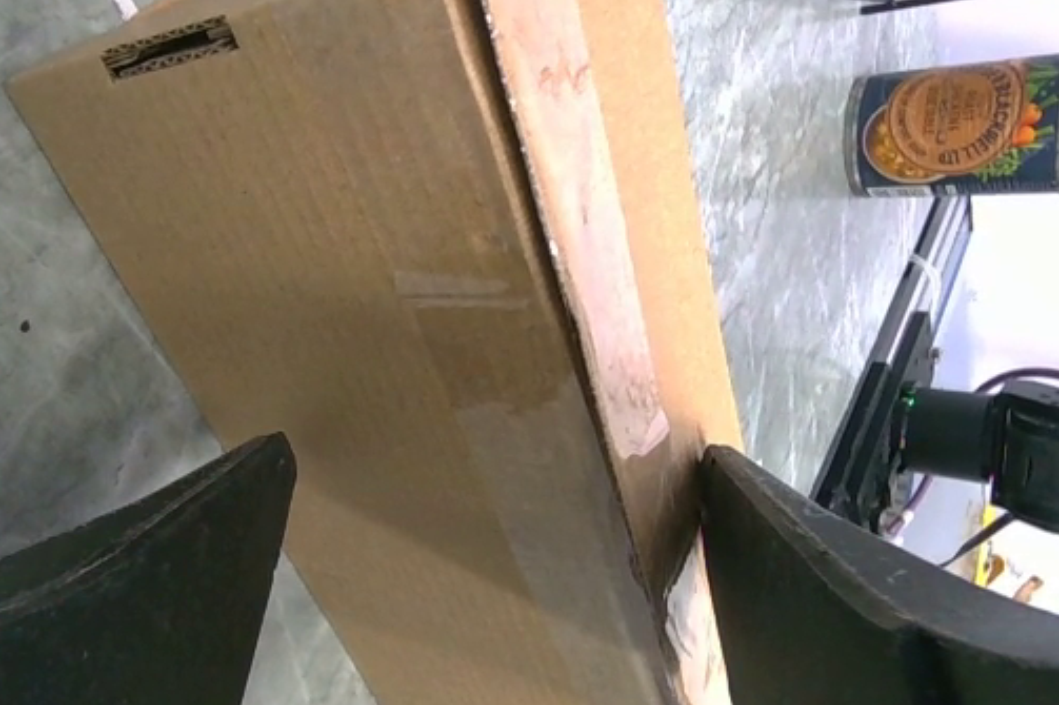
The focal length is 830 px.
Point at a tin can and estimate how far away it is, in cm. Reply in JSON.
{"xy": [984, 127], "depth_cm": 43.1}
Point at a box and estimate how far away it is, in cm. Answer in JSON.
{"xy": [377, 173], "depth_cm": 10.6}
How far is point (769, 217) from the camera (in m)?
0.398
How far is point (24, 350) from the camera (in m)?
0.143
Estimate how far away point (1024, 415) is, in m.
0.520
